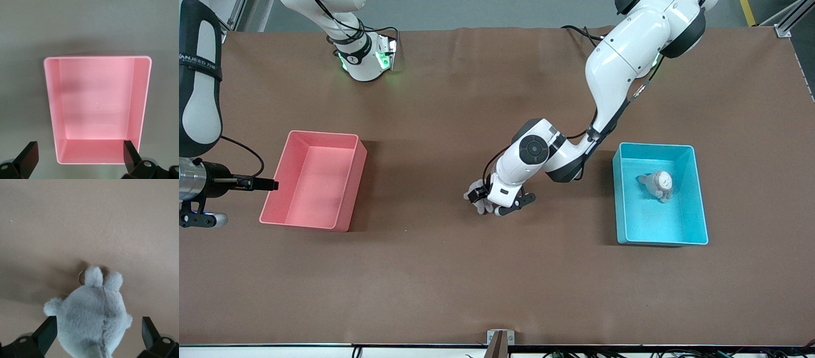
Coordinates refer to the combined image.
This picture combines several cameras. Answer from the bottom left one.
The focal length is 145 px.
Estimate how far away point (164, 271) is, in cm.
23.9
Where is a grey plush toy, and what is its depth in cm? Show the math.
Position in the image: (93, 317)
Endpoints: (61, 344), (121, 295)
Apparent span = √((121 - 61)² + (344 - 295)²) = 77 px
Real span ≈ 8.8 cm
Depth = focal length · real span / apparent span = 145 · 8.8 / 77 = 16.6 cm
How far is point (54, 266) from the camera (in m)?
0.180
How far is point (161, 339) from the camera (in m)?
0.106
